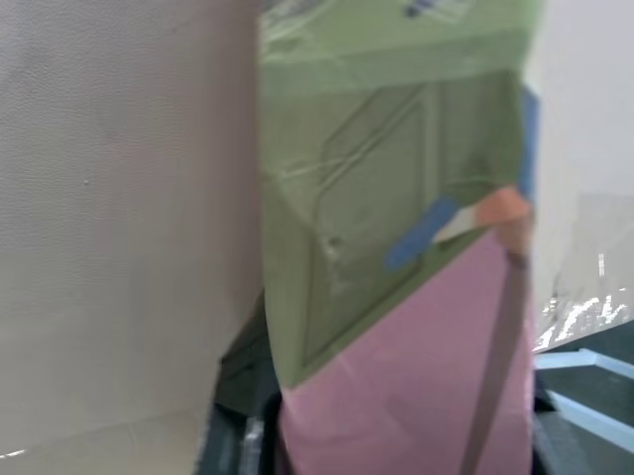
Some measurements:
- Need the farther of the point at x=56, y=82 and the point at x=323, y=58 from the camera. Format: JSON
- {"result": "point at x=56, y=82"}
- Need the farther of the point at x=388, y=208 and the point at x=77, y=142 from the camera. Format: JSON
- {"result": "point at x=77, y=142"}
- Need the farther of the point at x=33, y=169 and the point at x=422, y=216 from the camera. Format: JSON
- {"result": "point at x=33, y=169"}
- The point at x=153, y=100 is how far from the camera, in cm? Format: JSON
- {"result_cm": 8.5}
- Say how far the point at x=56, y=82 is from the point at x=77, y=142. Report lengths in cm. Format: JSON
- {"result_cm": 1.2}
